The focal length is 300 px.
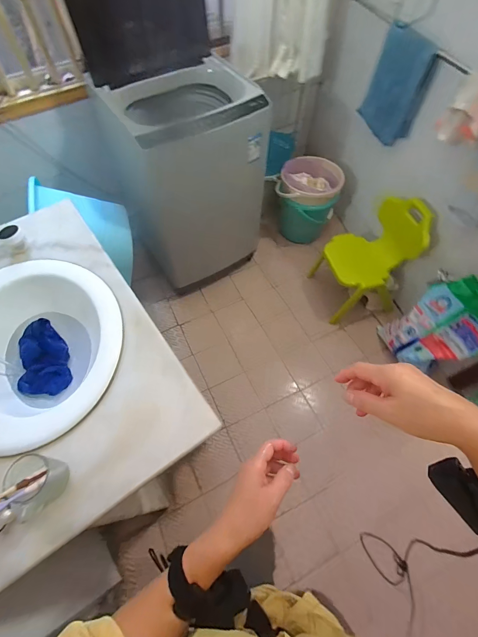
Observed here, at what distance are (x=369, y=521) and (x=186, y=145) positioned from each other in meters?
1.80

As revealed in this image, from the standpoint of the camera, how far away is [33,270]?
2.701 feet

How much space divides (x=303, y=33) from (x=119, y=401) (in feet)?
6.15

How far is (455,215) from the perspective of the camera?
1261 mm

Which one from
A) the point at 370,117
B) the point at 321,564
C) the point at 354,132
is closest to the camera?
the point at 321,564

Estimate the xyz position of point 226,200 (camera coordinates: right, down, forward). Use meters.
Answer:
(-0.068, -0.619, 1.551)

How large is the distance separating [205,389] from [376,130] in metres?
1.54

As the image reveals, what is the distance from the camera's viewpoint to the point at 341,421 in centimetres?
140.7

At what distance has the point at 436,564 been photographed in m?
1.16

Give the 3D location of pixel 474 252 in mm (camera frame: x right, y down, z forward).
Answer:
(942, -266, 1233)

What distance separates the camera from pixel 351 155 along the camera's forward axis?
1.87m

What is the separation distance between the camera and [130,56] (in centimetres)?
130.9

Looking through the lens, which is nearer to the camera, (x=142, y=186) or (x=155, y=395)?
(x=155, y=395)

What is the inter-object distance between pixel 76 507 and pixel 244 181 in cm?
143.7

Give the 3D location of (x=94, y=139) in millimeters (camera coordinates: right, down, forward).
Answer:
(-690, -856, 1388)

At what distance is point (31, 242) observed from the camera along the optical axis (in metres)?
0.85

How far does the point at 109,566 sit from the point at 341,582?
33.46 inches

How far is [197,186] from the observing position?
58.57 inches

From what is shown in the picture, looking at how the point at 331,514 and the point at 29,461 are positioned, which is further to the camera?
the point at 331,514

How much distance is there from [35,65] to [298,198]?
4.234ft

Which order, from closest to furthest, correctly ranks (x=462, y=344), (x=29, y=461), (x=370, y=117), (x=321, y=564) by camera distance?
(x=29, y=461) → (x=321, y=564) → (x=462, y=344) → (x=370, y=117)

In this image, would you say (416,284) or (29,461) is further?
(416,284)

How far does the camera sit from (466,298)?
1.31 metres
